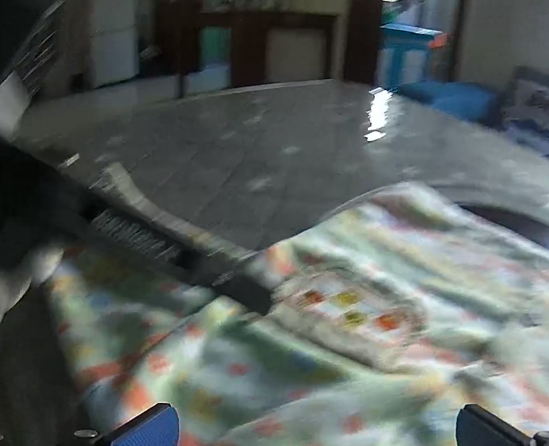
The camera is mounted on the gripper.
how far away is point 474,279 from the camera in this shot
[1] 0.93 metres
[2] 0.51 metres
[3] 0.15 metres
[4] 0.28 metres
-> [4]
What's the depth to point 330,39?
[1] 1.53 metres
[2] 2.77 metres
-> [2]
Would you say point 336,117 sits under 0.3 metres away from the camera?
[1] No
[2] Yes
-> [1]
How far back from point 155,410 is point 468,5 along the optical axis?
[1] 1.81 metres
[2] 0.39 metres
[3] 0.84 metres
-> [1]
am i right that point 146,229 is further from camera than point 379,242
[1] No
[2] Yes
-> [1]
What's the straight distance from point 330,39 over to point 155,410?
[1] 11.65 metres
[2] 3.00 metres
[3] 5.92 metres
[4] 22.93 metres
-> [2]
